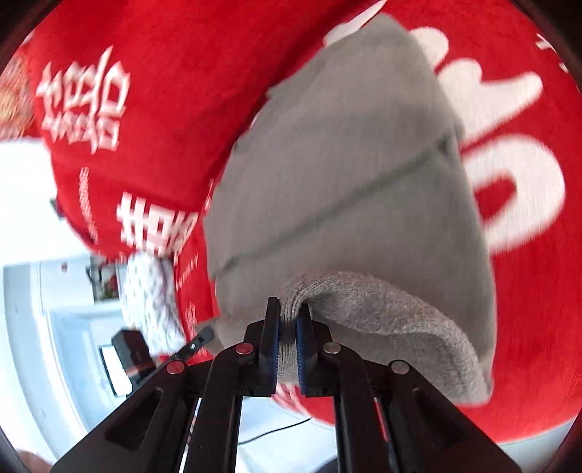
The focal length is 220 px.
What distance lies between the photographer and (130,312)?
873 millimetres

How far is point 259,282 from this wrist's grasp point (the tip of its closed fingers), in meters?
0.15

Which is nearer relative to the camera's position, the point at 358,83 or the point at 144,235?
the point at 358,83

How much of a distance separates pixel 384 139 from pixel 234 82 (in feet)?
0.74

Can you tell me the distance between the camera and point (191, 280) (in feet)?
2.25

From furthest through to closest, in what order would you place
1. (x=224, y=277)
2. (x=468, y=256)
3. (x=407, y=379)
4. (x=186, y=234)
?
(x=186, y=234)
(x=224, y=277)
(x=468, y=256)
(x=407, y=379)

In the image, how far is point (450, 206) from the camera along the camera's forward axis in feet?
0.32

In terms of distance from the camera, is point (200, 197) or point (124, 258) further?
point (124, 258)

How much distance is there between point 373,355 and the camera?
0.12 meters

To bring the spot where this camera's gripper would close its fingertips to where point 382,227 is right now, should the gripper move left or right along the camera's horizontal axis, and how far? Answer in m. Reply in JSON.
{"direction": "right", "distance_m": 0.062}

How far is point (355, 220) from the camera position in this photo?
15.5cm

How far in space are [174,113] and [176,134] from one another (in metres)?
0.05

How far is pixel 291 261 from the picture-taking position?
0.22 meters

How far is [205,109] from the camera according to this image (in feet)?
0.90

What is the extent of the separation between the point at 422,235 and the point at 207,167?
43.0 centimetres

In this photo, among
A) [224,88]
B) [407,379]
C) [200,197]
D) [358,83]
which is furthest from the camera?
[200,197]

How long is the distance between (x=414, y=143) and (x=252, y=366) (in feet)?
0.47

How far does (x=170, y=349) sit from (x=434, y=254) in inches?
42.16

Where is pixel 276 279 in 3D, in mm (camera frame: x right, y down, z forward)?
(-10, 35, 245)

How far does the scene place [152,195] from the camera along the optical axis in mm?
544

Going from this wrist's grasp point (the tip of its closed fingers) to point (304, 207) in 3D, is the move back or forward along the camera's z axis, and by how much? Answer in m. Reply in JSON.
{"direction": "forward", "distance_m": 0.075}

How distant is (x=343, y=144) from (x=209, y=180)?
406mm

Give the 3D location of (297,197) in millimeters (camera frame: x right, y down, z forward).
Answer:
(11, -49, 214)

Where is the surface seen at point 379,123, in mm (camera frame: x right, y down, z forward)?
(65, -86, 128)

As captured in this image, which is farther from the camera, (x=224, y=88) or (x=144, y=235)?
(x=144, y=235)

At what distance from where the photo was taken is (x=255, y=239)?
11.07 inches

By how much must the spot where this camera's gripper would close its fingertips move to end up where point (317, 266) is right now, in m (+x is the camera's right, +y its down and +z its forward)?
(0.027, -0.020, 0.063)
